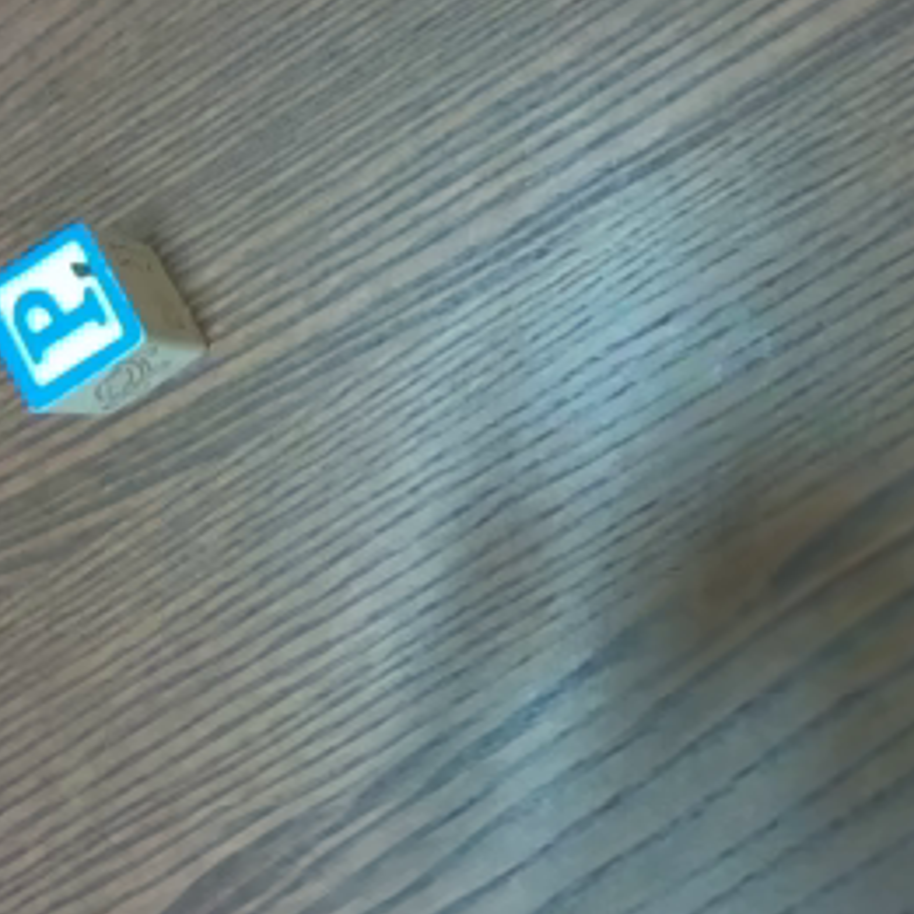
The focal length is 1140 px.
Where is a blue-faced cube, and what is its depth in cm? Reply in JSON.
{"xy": [82, 309], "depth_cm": 23.3}
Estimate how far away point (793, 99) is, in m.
0.24
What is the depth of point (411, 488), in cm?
25.3
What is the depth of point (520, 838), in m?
0.25
